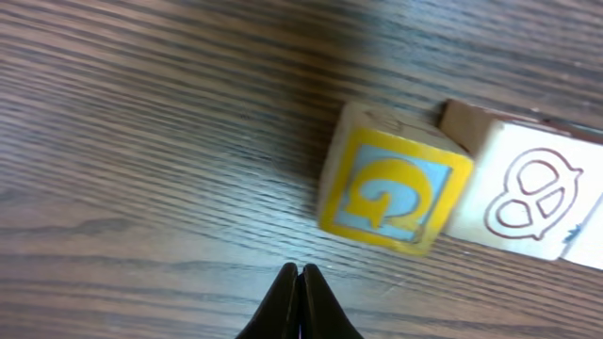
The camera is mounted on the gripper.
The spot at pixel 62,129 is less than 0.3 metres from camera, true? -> yes
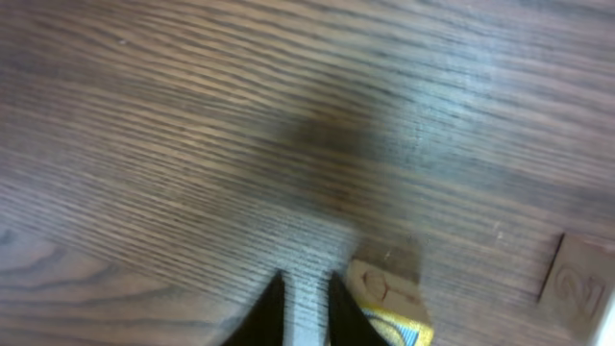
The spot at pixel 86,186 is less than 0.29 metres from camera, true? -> yes
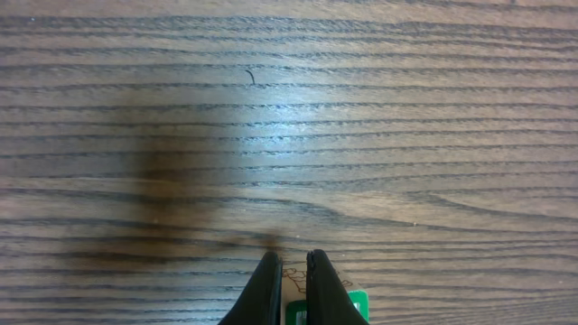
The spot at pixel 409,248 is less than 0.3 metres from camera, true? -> yes
